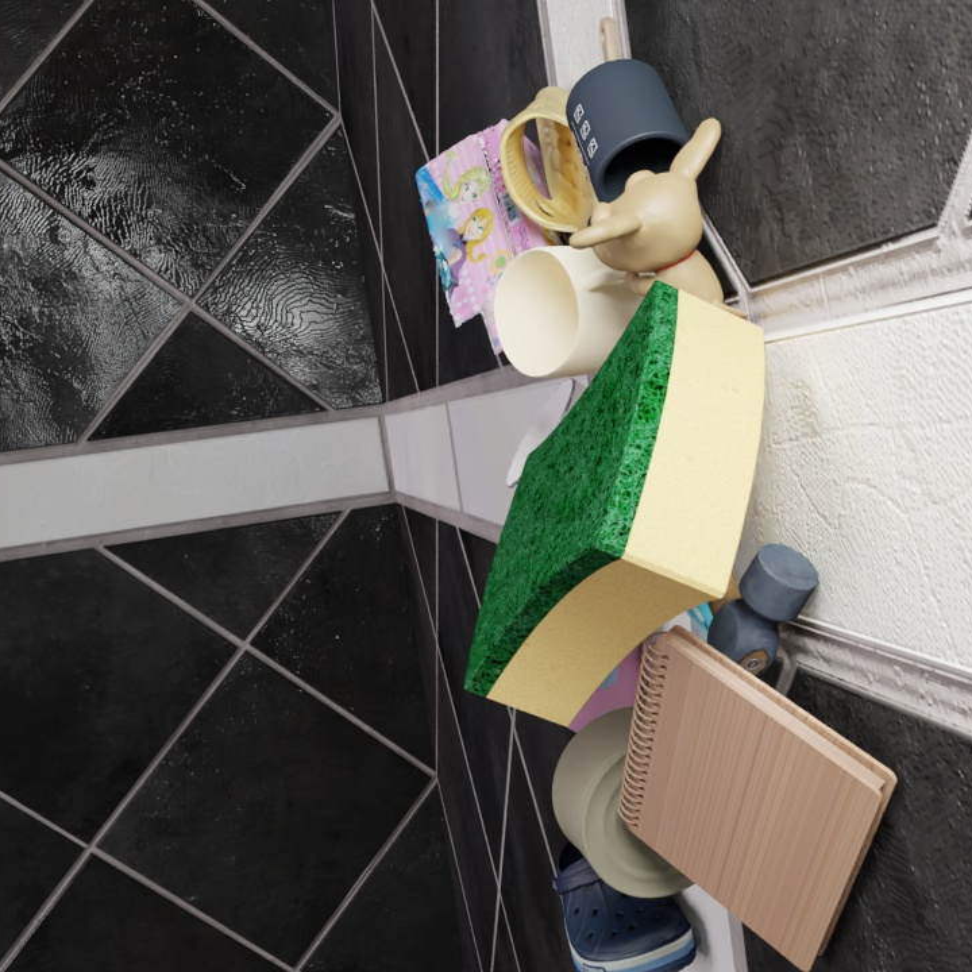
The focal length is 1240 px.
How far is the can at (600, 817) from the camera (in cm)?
94.9
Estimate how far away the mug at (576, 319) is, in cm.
94.1
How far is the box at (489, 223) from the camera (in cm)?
111.7
